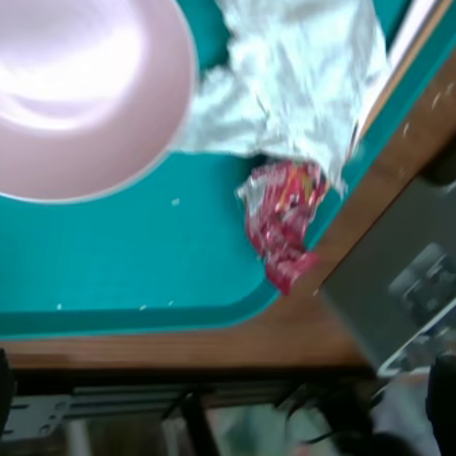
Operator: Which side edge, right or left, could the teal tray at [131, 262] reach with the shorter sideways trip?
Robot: Left.
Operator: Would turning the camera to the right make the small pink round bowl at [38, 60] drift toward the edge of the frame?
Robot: Yes.
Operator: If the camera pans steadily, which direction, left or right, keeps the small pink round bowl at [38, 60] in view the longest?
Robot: Left.
